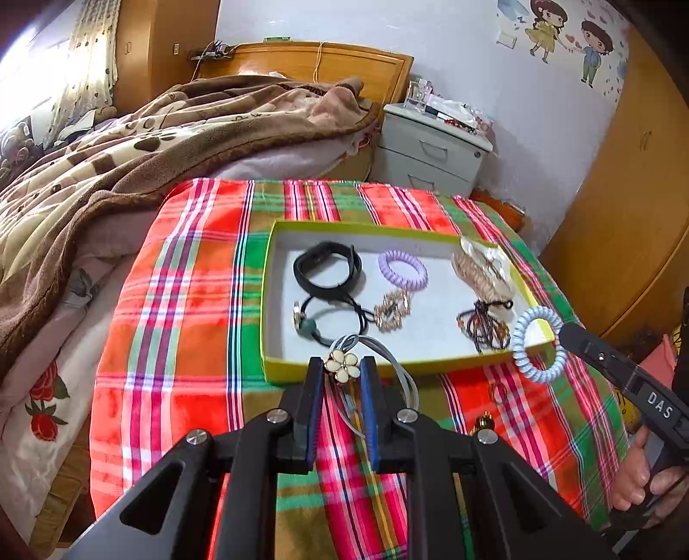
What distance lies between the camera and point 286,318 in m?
0.208

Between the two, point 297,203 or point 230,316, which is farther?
point 297,203

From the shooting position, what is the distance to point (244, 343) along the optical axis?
0.188 meters

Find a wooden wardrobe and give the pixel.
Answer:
(625, 216)

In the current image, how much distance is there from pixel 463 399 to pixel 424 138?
87.0cm

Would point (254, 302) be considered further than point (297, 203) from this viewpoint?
No

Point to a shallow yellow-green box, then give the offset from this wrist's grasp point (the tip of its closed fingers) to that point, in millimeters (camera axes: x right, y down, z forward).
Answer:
(276, 302), offset (-53, -30, 84)

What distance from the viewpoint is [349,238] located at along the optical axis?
0.877ft

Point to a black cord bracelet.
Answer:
(332, 317)

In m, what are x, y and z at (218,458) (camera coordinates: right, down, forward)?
(-0.036, 0.048, 0.061)

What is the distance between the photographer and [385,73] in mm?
897

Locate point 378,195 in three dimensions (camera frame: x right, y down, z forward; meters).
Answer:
(0.056, -0.149, 0.370)

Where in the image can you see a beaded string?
[485,328]

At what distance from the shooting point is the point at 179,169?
372 mm

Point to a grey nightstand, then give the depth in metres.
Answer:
[431, 151], 0.784 metres

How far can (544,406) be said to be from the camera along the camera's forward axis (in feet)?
0.623

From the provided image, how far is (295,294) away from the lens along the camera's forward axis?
226 millimetres

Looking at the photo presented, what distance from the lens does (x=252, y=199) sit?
304 millimetres

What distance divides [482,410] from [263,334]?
7.17 inches

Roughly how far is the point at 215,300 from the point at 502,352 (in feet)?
0.795

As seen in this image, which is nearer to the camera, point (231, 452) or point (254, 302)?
point (231, 452)

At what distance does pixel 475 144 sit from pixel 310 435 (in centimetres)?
95.4

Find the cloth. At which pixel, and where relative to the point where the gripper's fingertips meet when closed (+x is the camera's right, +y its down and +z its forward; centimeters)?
(181, 345), offset (-12.1, 0.2, 4.3)
